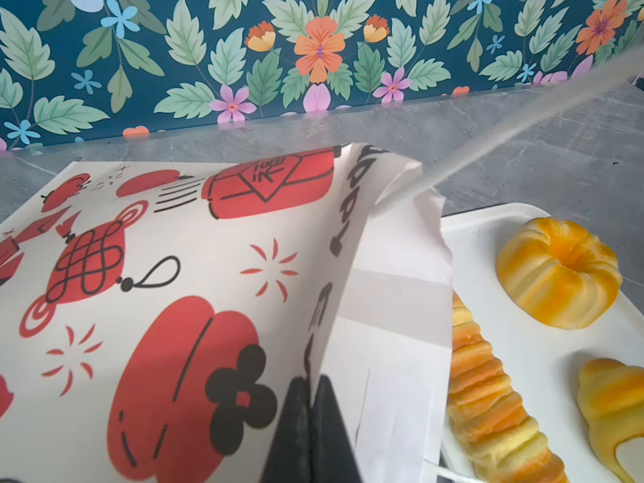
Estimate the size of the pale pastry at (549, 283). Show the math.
Actual size ≈ 8.9 cm
Edges: (526, 311), (594, 234)
Apparent size = sqrt((594 - 526)^2 + (311 - 234)^2) = 103 px
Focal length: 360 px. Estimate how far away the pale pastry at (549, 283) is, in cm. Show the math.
Distance = focal length * actual size / apparent size = 360 * 8.9 / 103 = 31.1 cm
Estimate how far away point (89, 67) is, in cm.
41.4
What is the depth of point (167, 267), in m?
0.153
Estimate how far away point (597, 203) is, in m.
0.420
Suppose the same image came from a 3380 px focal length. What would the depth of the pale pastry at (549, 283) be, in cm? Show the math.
Distance = focal length * actual size / apparent size = 3380 * 8.9 / 103 = 292.1 cm
